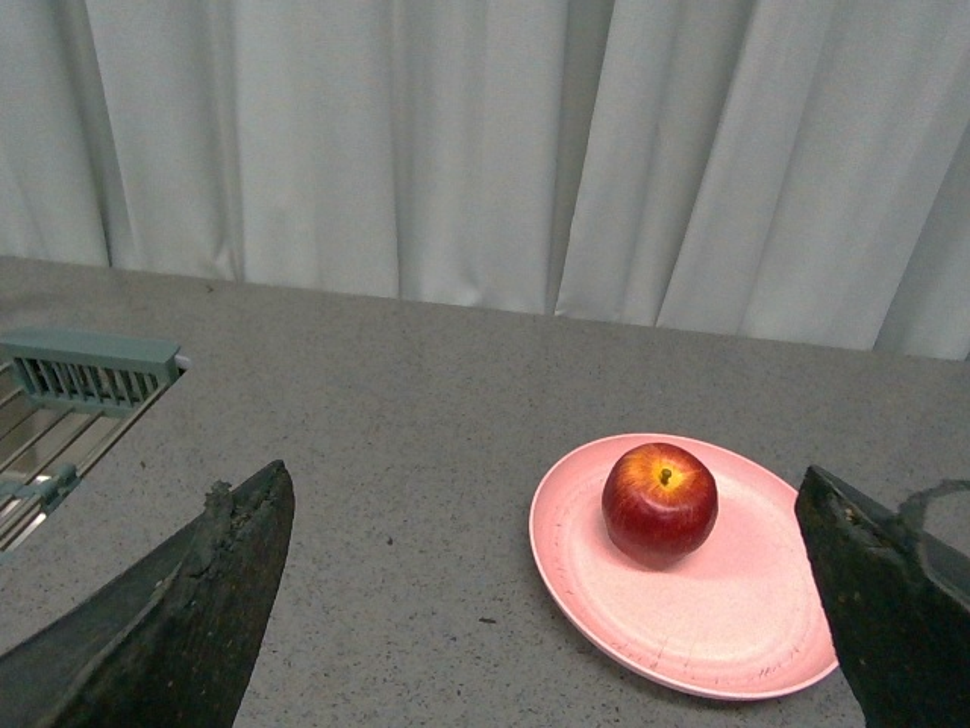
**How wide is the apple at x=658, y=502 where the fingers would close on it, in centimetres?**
about 7.7 cm

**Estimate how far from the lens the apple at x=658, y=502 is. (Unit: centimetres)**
about 40.2 cm

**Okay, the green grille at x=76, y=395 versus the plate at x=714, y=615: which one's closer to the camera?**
the plate

